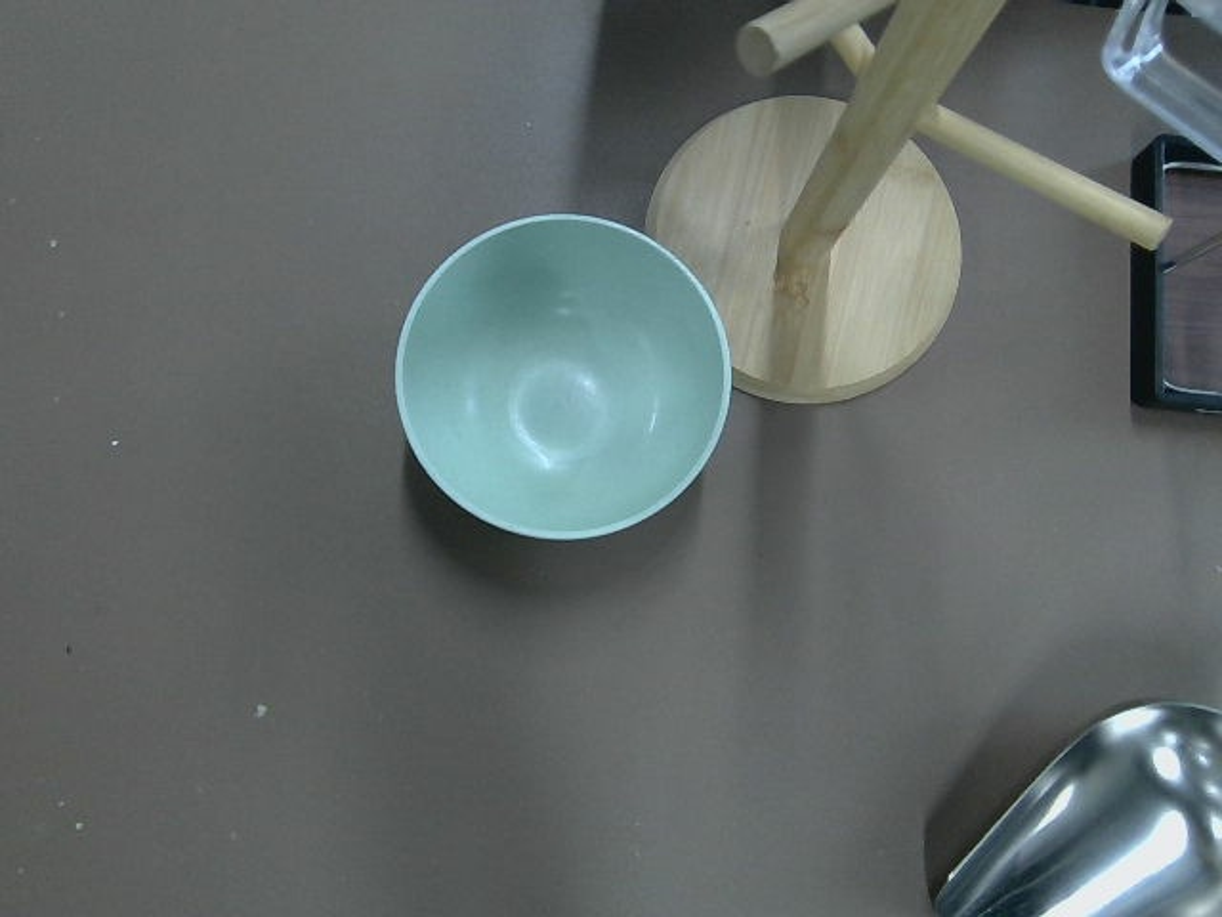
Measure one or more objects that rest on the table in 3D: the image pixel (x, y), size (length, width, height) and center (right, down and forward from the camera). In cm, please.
- light green bowl: [558, 377], [13.0, 12.9, 5.3], [-1.9, -3.0, 38.2] cm

